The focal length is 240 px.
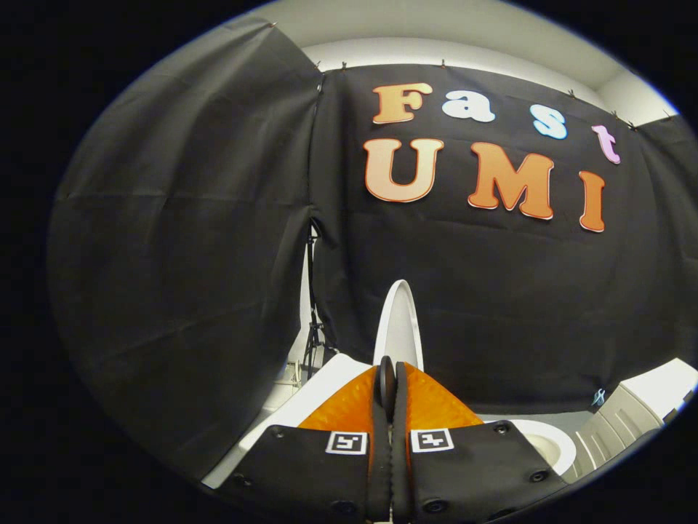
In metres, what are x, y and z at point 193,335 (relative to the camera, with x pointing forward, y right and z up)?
(0.624, -0.523, -0.260)

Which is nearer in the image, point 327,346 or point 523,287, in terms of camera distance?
point 523,287

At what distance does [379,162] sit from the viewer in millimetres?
1099

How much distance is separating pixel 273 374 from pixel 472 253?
45.04 inches

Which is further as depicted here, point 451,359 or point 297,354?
point 297,354

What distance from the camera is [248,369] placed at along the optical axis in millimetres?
848

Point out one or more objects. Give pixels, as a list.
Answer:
- open toilet bowl (549, 440)

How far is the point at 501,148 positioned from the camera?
0.84 meters

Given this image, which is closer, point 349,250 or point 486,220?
point 486,220

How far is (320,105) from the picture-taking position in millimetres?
1170

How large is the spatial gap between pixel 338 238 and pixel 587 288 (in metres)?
1.36

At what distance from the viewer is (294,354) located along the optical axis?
4.306 ft

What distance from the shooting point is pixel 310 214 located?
126.5 centimetres

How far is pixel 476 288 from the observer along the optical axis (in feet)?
3.15

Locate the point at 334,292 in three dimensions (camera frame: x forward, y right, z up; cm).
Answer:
(135.2, -8.4, -20.1)

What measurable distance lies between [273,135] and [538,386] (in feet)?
6.74

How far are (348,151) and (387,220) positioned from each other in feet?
1.70

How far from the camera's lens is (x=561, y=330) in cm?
78.6
